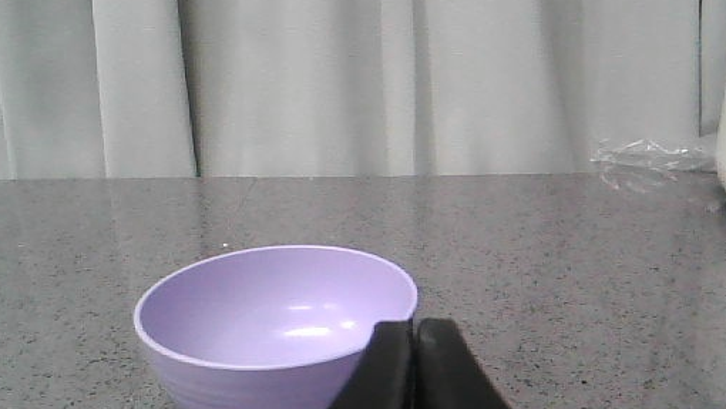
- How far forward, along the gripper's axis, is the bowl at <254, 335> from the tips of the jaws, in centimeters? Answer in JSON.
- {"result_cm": 23.1}
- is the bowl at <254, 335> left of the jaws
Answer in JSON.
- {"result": true}
